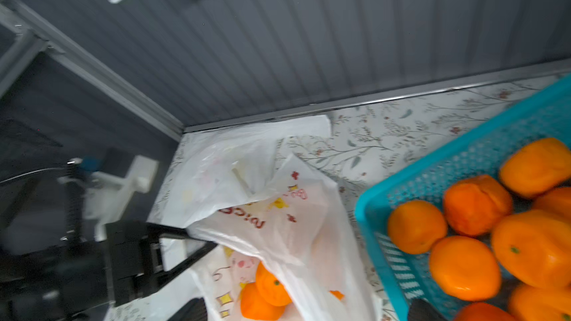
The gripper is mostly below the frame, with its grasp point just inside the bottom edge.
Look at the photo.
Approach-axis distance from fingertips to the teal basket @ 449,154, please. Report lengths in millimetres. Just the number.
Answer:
203
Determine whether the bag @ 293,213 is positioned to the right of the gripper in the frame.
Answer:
no
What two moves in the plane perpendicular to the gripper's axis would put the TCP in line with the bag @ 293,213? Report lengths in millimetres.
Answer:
left: 27, down: 104
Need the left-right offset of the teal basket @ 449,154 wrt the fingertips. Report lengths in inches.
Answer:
right: 6.8
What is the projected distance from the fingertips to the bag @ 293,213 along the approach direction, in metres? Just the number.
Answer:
0.228
